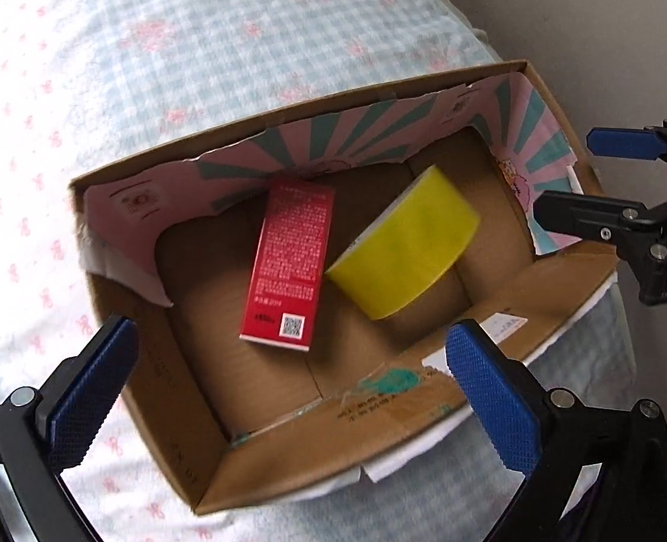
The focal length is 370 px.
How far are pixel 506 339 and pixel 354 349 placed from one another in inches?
4.20

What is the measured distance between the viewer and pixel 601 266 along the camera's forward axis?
0.214m

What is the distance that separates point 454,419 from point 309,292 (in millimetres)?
110

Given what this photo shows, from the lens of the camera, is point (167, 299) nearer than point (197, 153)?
No

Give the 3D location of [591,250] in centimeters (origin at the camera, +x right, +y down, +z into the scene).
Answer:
(20.2, -0.7, 23.4)

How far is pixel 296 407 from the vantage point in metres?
0.242

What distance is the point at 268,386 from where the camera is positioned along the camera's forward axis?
0.785 ft

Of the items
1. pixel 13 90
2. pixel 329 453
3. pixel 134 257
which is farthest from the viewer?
pixel 13 90

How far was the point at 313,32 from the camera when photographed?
287 mm

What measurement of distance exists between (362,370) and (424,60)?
0.289 metres

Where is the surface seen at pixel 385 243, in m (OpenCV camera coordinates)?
(0.027, -0.014, 0.186)

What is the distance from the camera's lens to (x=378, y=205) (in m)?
0.271

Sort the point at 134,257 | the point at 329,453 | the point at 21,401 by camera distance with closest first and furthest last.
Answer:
the point at 21,401 < the point at 329,453 < the point at 134,257

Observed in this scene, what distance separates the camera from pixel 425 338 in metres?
0.267

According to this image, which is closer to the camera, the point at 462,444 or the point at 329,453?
the point at 329,453

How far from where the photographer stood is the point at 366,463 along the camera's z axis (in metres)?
0.165

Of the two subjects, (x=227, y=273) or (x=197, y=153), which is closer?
(x=197, y=153)

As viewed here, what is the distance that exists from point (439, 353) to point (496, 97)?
20.0cm

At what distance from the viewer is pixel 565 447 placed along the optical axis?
0.060m

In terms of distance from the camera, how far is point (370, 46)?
0.970 feet

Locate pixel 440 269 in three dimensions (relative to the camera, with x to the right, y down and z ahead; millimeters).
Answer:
(56, 0, 185)

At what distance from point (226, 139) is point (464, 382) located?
0.151 m

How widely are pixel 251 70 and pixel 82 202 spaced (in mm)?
194
